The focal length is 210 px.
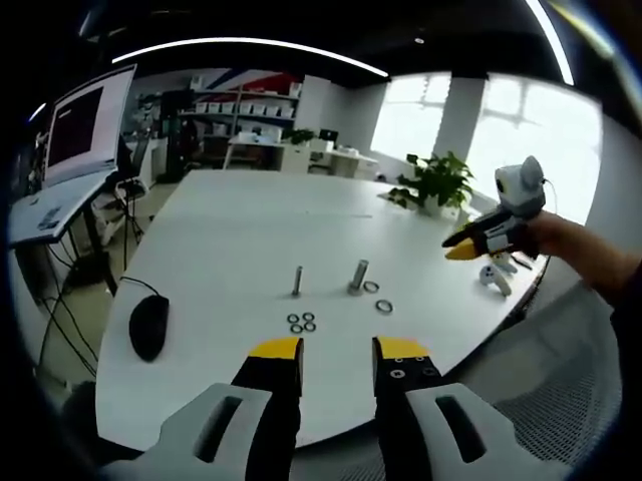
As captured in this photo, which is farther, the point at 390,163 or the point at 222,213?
the point at 390,163

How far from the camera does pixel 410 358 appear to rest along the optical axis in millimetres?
82

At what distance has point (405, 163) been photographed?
11.103 feet

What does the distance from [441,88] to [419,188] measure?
3046mm

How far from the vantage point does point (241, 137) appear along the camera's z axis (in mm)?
2795

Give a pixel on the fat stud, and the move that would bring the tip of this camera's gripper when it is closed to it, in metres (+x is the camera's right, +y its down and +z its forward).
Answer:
(358, 278), offset (0.047, 0.011, 0.258)

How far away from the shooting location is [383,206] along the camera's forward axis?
95.4 centimetres

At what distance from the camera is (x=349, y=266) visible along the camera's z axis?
1.552ft

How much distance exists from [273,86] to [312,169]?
2.696m

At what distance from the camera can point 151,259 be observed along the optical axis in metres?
0.322

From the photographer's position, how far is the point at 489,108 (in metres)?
1.813

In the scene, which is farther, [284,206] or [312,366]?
[284,206]

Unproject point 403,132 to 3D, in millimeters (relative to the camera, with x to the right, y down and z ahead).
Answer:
(1277, -2051, 3374)

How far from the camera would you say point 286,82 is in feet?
13.985

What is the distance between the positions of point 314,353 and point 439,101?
12.416 ft

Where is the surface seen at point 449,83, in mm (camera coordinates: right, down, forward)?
(1812, -2519, 2235)

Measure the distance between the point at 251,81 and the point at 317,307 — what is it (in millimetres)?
5994
